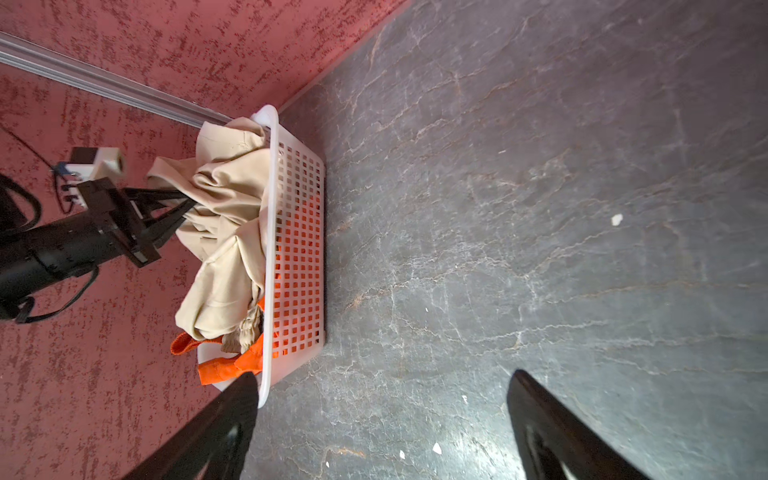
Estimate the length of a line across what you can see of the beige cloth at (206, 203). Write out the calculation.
Actual size ≈ 27.2 cm
Edge pixels: (201, 340), (210, 124)
Size in pixels = √((210 − 201)² + (340 − 124)²) = 216 px
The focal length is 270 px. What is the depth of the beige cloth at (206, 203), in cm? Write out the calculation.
Depth = focal length × actual size / size in pixels = 270 × 27.2 / 216 = 34.0 cm
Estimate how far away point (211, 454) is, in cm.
6.9
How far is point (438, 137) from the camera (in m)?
0.291
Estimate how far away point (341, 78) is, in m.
0.428
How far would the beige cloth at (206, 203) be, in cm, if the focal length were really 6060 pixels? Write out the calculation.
Depth = focal length × actual size / size in pixels = 6060 × 27.2 / 216 = 763.1 cm
